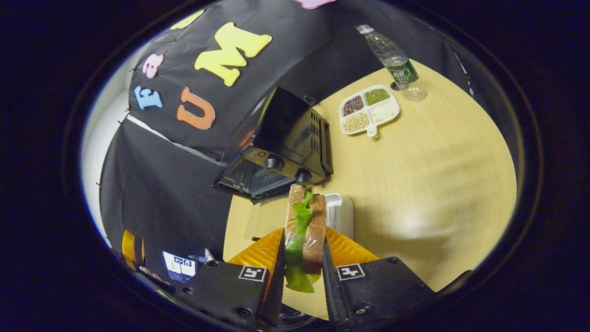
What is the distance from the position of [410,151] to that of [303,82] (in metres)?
0.517

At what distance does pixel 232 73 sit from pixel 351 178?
670 mm

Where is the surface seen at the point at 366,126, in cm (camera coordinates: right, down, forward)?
(15.2, -10.6, 28.6)

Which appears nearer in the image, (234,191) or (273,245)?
(273,245)

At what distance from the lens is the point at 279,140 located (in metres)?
0.248

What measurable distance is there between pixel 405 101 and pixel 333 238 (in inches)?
13.72

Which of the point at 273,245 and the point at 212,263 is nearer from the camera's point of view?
the point at 212,263

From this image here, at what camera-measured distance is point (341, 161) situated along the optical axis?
12.83 inches

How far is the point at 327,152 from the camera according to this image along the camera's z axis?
1.222ft

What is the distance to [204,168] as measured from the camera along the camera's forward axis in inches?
42.64

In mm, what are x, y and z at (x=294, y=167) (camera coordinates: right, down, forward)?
(-4, -4, 266)

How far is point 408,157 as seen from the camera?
207 millimetres

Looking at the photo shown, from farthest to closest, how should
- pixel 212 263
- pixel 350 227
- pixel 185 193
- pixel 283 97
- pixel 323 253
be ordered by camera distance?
pixel 185 193
pixel 283 97
pixel 350 227
pixel 323 253
pixel 212 263

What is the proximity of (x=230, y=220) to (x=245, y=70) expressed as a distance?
95.8 cm

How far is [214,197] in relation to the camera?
3.445 ft

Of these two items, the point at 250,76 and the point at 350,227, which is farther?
the point at 250,76

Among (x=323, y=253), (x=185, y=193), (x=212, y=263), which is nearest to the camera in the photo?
(x=212, y=263)

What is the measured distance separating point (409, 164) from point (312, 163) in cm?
18.5

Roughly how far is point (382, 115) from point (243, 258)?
355 mm

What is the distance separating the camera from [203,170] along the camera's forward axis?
1.065 metres

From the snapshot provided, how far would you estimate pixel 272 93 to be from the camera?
11.61 inches

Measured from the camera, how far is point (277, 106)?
28.2 cm

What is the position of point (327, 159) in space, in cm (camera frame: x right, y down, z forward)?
(7.7, -2.7, 36.0)
